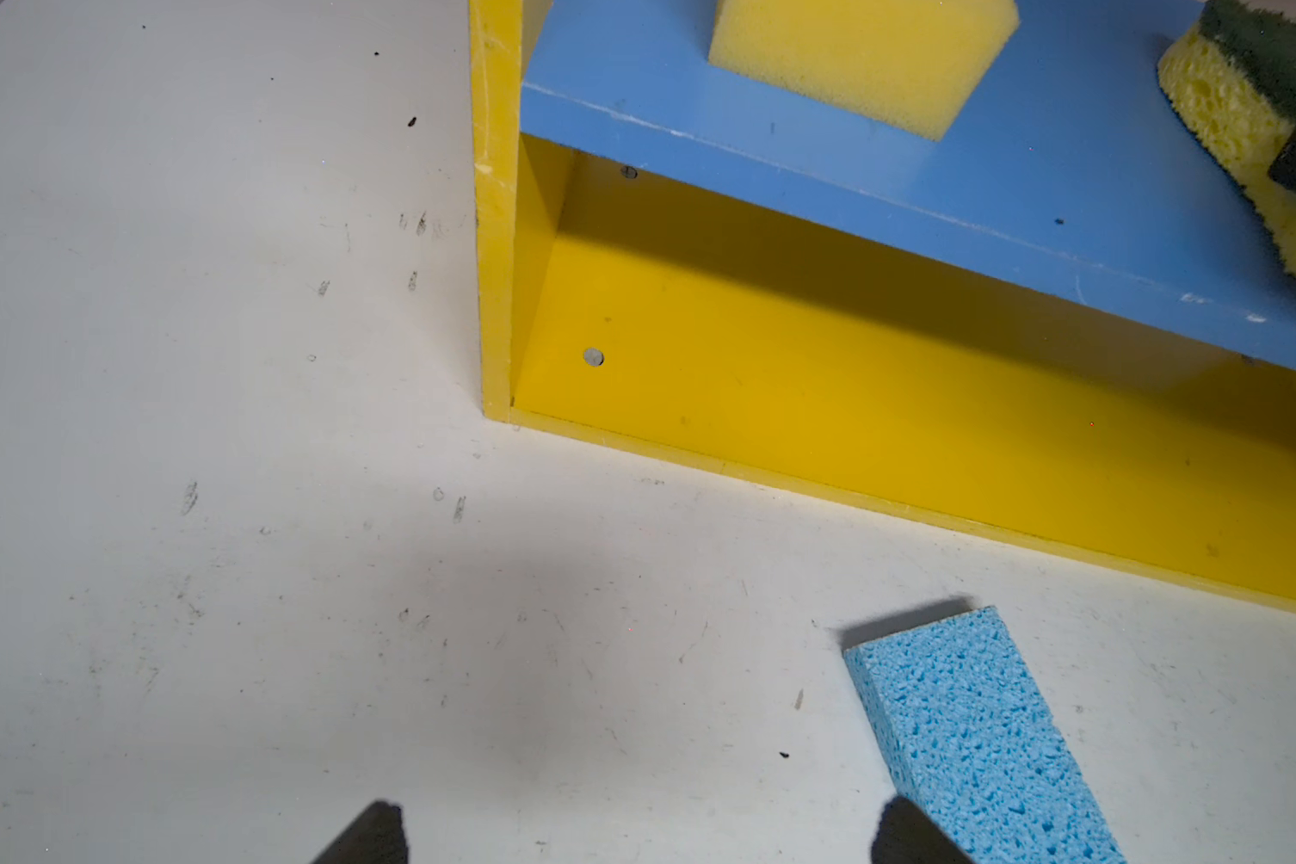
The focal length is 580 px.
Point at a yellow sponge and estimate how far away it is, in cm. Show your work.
Position in the image: (889, 55)
Edge pixels: (714, 64), (990, 64)
Size in the image = 990 - 714 = 276 px
True size: about 7.1 cm
Depth = focal length * true size / size in the image = 580 * 7.1 / 276 = 14.9 cm
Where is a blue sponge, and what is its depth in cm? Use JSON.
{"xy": [975, 750], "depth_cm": 23.0}
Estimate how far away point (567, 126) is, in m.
0.14
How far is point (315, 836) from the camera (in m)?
0.19
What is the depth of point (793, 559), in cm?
26.5
